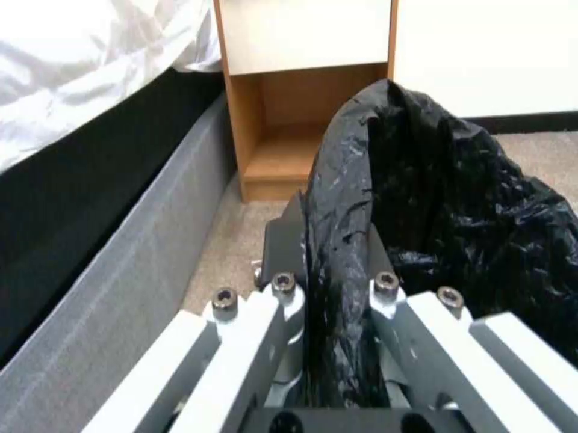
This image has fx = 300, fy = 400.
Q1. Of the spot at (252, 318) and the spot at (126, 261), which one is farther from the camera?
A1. the spot at (126, 261)

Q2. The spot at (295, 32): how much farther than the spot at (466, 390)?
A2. 0.587 metres

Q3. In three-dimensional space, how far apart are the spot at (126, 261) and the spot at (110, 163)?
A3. 0.121 metres

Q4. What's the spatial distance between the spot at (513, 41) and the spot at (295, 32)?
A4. 0.701 metres

